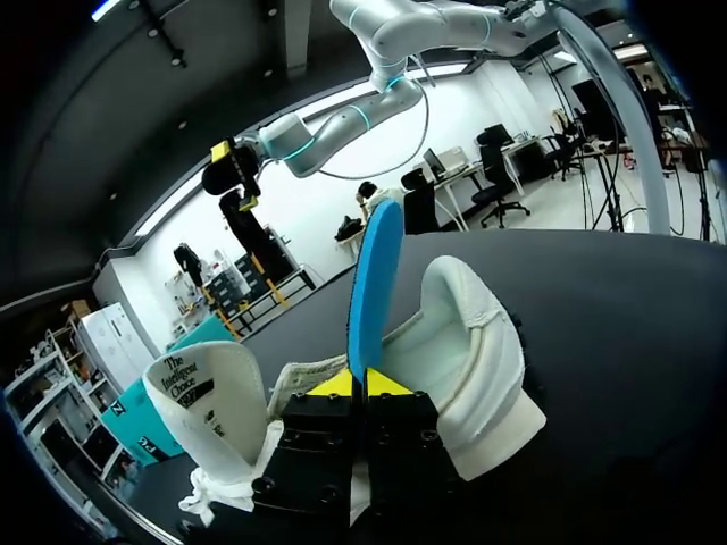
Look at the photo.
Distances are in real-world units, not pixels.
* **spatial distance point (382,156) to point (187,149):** 2.70m
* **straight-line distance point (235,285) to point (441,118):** 3.90m
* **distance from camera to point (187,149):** 2.18m
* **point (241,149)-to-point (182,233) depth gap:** 2.32m
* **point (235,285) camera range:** 2.59m
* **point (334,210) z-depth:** 3.02m
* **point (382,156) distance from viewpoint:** 3.03m
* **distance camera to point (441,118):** 3.09m
